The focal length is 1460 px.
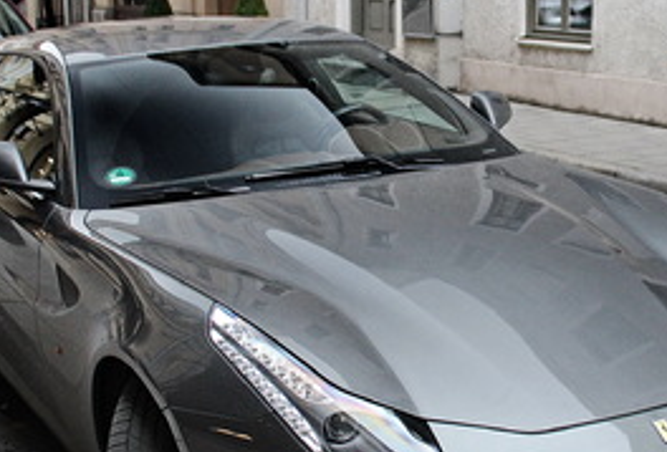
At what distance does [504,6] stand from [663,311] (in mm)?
12541

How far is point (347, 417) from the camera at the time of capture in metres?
3.23

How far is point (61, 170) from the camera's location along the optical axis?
15.5ft

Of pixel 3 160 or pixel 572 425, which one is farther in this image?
pixel 3 160

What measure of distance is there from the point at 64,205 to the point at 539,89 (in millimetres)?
11073

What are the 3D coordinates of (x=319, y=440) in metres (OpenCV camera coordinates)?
(-0.03, 0.47, 3.22)

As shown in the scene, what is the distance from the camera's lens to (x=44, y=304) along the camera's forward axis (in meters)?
4.61

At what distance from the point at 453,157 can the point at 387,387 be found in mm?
1763

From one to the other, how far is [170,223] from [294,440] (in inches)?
47.1

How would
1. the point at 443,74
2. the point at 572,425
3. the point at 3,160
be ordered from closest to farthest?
the point at 572,425, the point at 3,160, the point at 443,74

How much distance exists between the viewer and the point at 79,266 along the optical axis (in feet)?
14.2

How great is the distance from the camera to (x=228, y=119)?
16.0 ft

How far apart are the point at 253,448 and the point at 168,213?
3.98 feet

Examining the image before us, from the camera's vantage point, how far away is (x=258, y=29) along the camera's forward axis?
18.3 feet

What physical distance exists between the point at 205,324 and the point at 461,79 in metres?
13.3

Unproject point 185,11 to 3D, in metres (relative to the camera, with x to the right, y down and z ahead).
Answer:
(-2.47, -3.61, 24.85)

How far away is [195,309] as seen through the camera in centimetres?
367

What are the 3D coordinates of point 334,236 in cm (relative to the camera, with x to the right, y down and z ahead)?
(0, 3, 404)

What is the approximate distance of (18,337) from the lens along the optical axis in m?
4.96

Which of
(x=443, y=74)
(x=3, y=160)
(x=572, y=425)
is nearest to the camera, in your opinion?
(x=572, y=425)

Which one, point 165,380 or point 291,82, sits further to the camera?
point 291,82

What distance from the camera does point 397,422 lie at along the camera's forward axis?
3.22 meters
